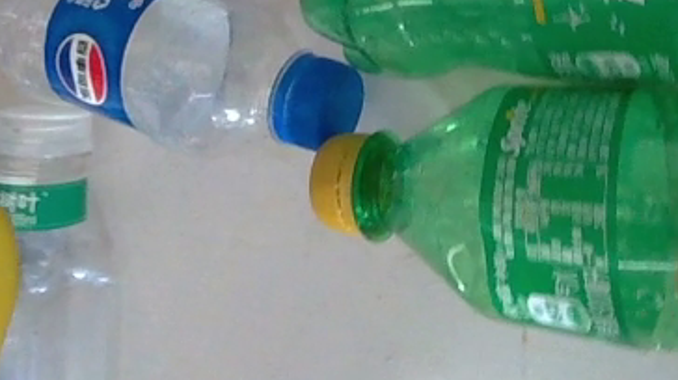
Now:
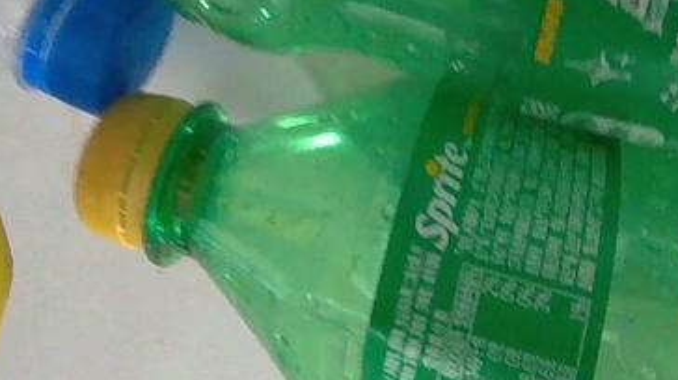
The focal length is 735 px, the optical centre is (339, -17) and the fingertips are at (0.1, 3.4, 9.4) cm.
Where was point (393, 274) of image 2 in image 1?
[490, 177]
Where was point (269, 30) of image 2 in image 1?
[406, 55]
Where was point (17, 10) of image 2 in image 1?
[267, 95]
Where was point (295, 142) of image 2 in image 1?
[435, 134]
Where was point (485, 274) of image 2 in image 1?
[543, 164]
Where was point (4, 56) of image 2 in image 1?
[263, 128]
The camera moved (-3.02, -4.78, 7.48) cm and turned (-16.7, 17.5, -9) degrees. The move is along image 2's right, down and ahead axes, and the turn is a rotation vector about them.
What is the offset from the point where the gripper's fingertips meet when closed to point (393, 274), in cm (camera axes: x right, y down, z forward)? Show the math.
Same point in image 1: (490, 177)
Lens distortion: small
Without the rotation = (490, 177) rotated by (16.7, -17.5, 9) degrees = (247, -40)
Parallax in y = -40 - 274 = -314 px
Pixels from centre = -40 - (-17) = -23 px
Depth = (focal length · move down - pixels from centre · move ahead) / parallax = (735 · (-4.78) - (-23) · 7.48) / (-314) = (-3513.3 - (-172.04)) / (-314) = -3341.26 / (-314) = 10.6 cm
Right of the camera = (x - centre x) · depth / focal length = (393 - 339) · 10.6 / 735 = 0.8 cm
Down from the camera = (y - centre y) · depth / focal length = (274 - (-17)) · 10.6 / 735 = 4.2 cm
Offset = (right, down, depth) - fingertips = (0.8, 4.2, 10.6) - (0.1, 3.4, 9.4) = (0.7, 0.8, 1.2) cm
Between the fingers? maybe
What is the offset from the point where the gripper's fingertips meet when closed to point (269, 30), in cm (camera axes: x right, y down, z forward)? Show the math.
Same point in image 1: (406, 55)
Lens distortion: small
Without the rotation = (406, 55) rotated by (16.7, -17.5, 9) degrees = (182, -171)
Parallax in y = -171 - 30 = -201 px
Pixels from centre = -171 - (-17) = -154 px
Depth = (focal length · move down - pixels from centre · move ahead) / parallax = (735 · (-4.78) - (-154) · 7.48) / (-201) = (-3513.3 - (-1151.92)) / (-201) = -2361.38 / (-201) = 11.7 cm
Right of the camera = (x - centre x) · depth / focal length = (269 - 339) · 11.7 / 735 = -1.1 cm
Down from the camera = (y - centre y) · depth / focal length = (30 - (-17)) · 11.7 / 735 = 0.7 cm
Offset = (right, down, depth) - fingertips = (-1.1, 0.7, 11.7) - (0.1, 3.4, 9.4) = (-1.2, -2.7, 2.3) cm
Between the fingers? no
